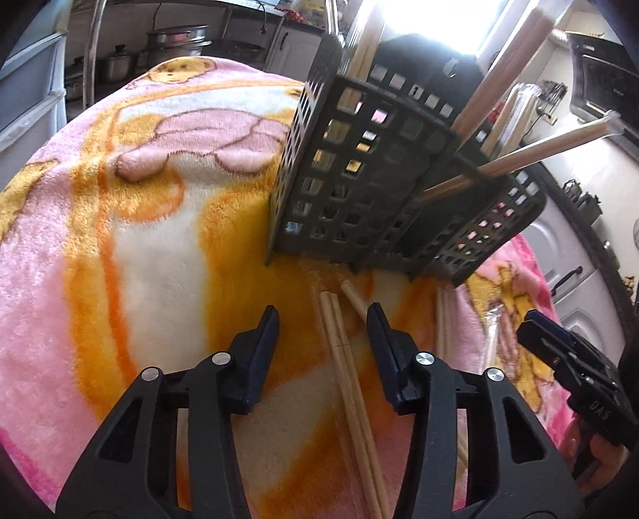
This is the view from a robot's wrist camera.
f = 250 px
How far does the spot at pixel (517,240) lie from the point of view of this shot?
[A] 0.783 m
[B] 0.378 m
Answer: [B] 0.378 m
If you stretched a string from the dark gridded utensil caddy near (359,179) straight to the spot at pixel (378,421), how long would it be?
[A] 0.121 m
[B] 0.176 m
[C] 0.256 m
Answer: [A] 0.121 m
farther from camera: the dark gridded utensil caddy near (359,179) or the spot at pixel (338,66)?
[A] the spot at pixel (338,66)
[B] the dark gridded utensil caddy near (359,179)
Answer: [B] the dark gridded utensil caddy near (359,179)
camera to the spot at pixel (195,262) distance pls
[A] 0.019 m
[B] 0.036 m
[C] 0.066 m
[D] 0.123 m
Answer: [D] 0.123 m
Of the two, the spot at pixel (383,368) and the spot at pixel (430,62), which is closest to the camera?
[A] the spot at pixel (430,62)
[B] the spot at pixel (383,368)
Answer: [B] the spot at pixel (383,368)
Estimate, in the real 3D scene, the distance from the spot at pixel (195,262) to the spot at pixel (430,62).
[A] 0.047 m
[B] 0.075 m
[C] 0.120 m
[D] 0.192 m
Answer: [D] 0.192 m
Is distance camera to the spot at pixel (332,179) smaller than 0.07 m?
[A] Yes
[B] No
Answer: [B] No
Quick one: depth of the spot at pixel (378,421)?
[A] 0.057 m
[B] 0.017 m
[C] 0.104 m
[D] 0.031 m
Answer: [C] 0.104 m
